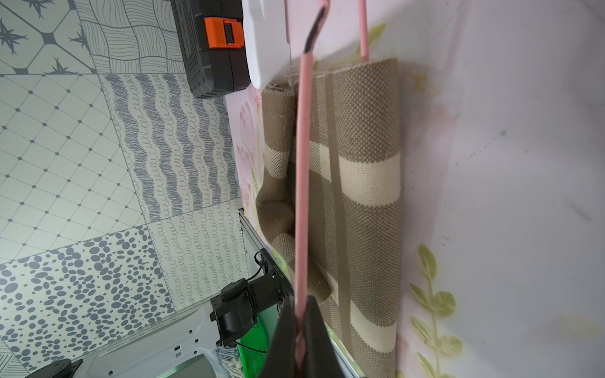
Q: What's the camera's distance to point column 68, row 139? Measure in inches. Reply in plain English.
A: Along the camera's viewing axis, point column 68, row 139 is 18.2in out.
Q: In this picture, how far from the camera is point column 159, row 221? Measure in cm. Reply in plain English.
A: In this image, the depth of point column 159, row 221 is roughly 60.8cm.
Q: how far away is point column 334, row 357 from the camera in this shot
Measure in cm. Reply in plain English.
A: Point column 334, row 357 appears at a camera distance of 6.5cm.
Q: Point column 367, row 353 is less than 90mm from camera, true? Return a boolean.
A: False
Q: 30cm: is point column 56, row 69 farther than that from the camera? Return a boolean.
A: True
